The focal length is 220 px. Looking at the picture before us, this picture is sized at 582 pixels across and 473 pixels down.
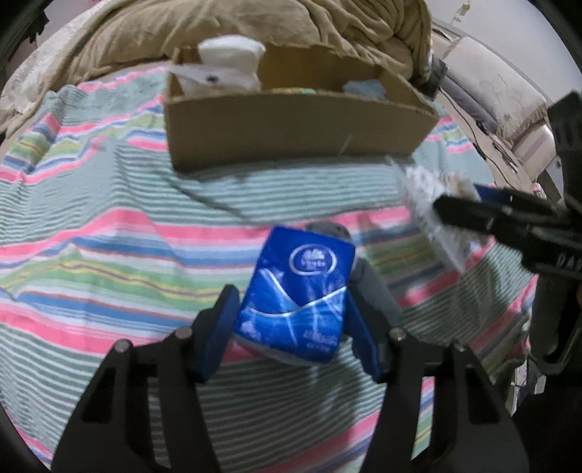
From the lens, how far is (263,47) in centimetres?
12.9

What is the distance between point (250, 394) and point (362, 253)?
13.6 cm

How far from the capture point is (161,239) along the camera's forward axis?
125 millimetres

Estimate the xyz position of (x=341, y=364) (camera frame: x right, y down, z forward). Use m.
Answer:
(0.037, 0.091, 0.136)

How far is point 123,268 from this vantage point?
0.102m

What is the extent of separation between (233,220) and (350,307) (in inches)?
3.87

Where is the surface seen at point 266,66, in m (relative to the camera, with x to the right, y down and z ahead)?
(-0.024, -0.183, 0.189)

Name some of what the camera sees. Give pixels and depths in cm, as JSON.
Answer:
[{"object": "striped blanket", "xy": [109, 218], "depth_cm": 10.4}, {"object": "blue tissue pack", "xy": [297, 291], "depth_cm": 10.4}]

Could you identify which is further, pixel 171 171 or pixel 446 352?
pixel 171 171

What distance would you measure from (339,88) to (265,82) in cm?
9.8

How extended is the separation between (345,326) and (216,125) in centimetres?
13.4

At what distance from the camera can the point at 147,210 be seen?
12.8cm

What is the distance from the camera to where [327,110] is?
13.6cm

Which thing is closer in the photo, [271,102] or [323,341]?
[323,341]

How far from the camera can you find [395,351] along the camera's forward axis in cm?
6.4

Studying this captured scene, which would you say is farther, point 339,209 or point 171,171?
point 339,209

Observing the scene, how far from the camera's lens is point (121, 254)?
0.106 meters

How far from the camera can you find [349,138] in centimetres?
17.3
